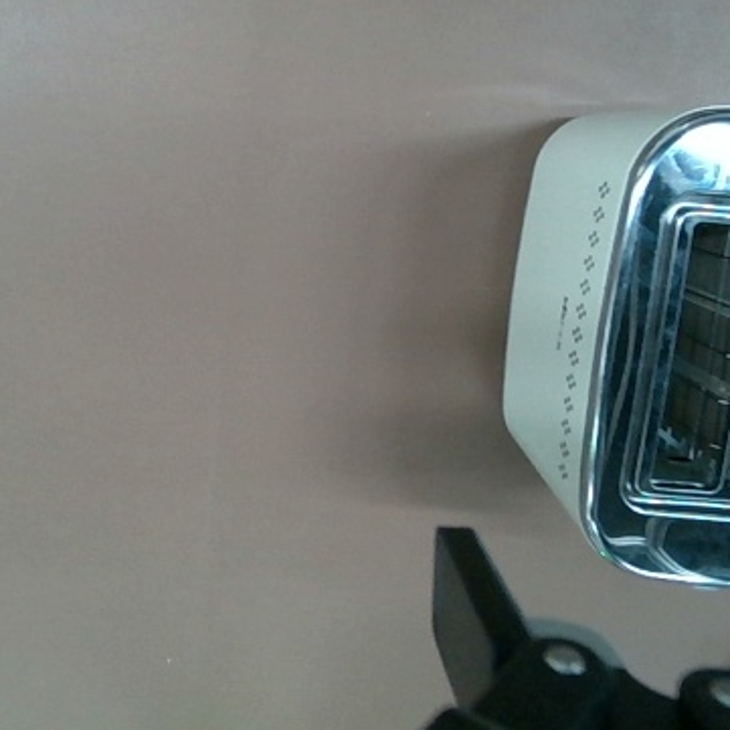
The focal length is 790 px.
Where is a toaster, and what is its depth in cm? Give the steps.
Pixel: (704, 360)
Edges: (698, 583), (707, 108)
Size in the image = sqrt((707 - 698)^2 + (583 - 108)^2) = 475 px
True size ≈ 25.0 cm
Distance = focal length * true size / size in the image = 790 * 25.0 / 475 = 41.6 cm
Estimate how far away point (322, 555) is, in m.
0.60
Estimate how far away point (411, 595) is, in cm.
60.7
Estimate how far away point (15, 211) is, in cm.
56.9
